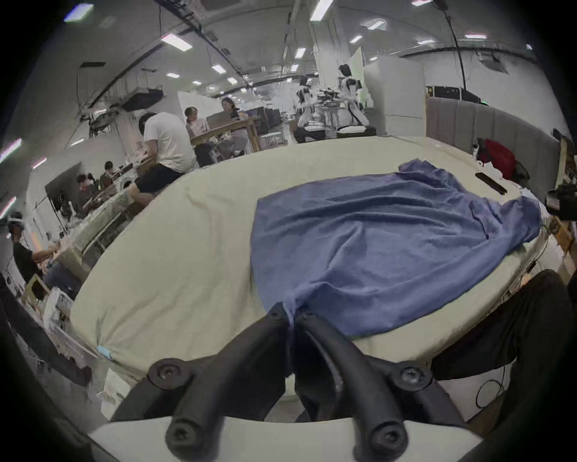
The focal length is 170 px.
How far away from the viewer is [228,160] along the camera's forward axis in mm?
1047

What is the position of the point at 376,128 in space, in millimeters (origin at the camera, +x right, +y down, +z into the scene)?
(1805, -2125, 2825)

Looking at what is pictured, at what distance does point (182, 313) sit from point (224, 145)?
267.6cm

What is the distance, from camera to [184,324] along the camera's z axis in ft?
0.620

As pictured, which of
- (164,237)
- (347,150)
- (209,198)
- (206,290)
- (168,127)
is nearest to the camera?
(206,290)

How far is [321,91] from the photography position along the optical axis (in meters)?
2.189

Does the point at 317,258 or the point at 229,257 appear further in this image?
the point at 229,257

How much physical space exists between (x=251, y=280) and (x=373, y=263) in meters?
0.176

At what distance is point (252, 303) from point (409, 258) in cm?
22.8

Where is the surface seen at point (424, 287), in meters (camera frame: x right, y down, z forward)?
(0.159, 0.065, 0.153)

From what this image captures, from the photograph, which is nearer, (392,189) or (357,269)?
(357,269)

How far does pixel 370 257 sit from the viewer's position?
0.738 feet

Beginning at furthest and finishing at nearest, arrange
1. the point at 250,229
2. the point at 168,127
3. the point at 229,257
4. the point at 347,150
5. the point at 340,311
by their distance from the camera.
1. the point at 168,127
2. the point at 347,150
3. the point at 250,229
4. the point at 229,257
5. the point at 340,311

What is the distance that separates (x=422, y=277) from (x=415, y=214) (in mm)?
166

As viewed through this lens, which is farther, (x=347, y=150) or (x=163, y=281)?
(x=347, y=150)

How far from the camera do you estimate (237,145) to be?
7.687ft

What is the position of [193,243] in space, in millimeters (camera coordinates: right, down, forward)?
(-212, 27, 343)

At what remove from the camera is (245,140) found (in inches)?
93.56

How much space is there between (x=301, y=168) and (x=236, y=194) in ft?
0.821

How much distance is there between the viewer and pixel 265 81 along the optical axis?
5.439 m

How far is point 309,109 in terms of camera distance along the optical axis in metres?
3.063

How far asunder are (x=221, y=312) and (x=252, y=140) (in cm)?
190.6

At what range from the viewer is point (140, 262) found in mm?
326
